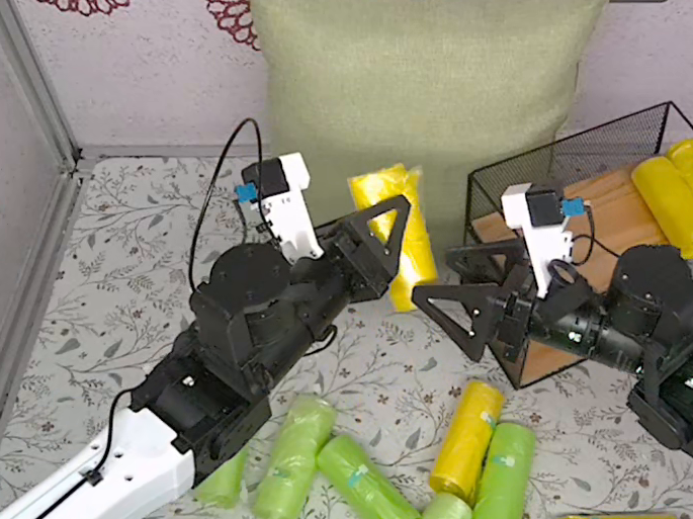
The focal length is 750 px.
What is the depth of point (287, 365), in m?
0.592
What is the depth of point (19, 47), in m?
1.092
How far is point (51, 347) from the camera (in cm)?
100.8
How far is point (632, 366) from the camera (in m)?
0.616
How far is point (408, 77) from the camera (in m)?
0.879
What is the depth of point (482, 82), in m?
0.883
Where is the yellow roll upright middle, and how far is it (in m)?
(473, 411), 0.909 m
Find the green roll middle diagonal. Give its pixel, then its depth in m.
(358, 481), 0.844 m
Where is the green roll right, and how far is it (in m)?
(506, 466), 0.863 m
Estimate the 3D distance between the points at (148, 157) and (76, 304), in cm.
30.4
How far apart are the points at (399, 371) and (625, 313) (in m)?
0.466
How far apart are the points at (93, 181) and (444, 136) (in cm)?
61.6
